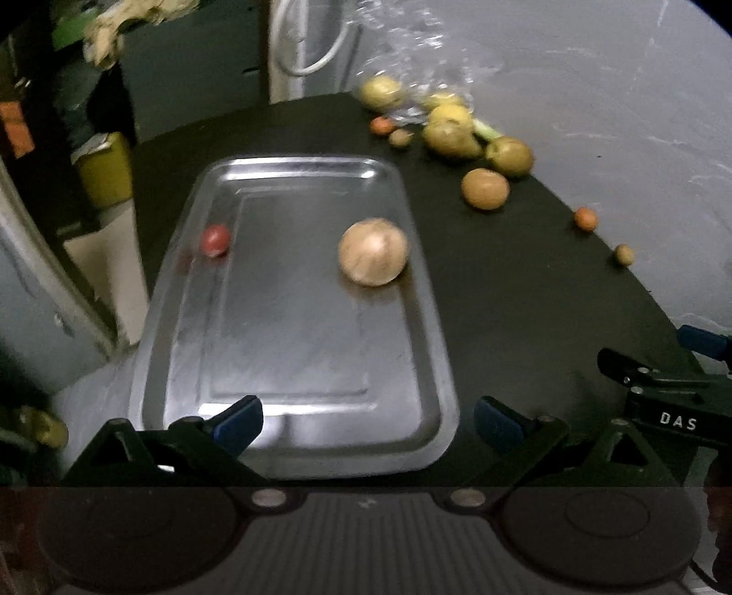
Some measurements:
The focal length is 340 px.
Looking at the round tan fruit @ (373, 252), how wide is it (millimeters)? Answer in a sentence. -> The round tan fruit @ (373, 252) is roughly 52 millimeters across.
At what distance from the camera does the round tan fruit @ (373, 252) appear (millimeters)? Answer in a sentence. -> From the lens, the round tan fruit @ (373, 252) is about 233 millimeters away.
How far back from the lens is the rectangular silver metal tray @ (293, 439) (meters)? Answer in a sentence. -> The rectangular silver metal tray @ (293, 439) appears at a camera distance of 0.194 meters.
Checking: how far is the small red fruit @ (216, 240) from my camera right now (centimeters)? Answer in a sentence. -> Measured from the camera, the small red fruit @ (216, 240) is 24.6 centimeters away.
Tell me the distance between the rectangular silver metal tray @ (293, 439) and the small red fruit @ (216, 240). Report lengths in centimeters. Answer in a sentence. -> The rectangular silver metal tray @ (293, 439) and the small red fruit @ (216, 240) are 16.4 centimeters apart.
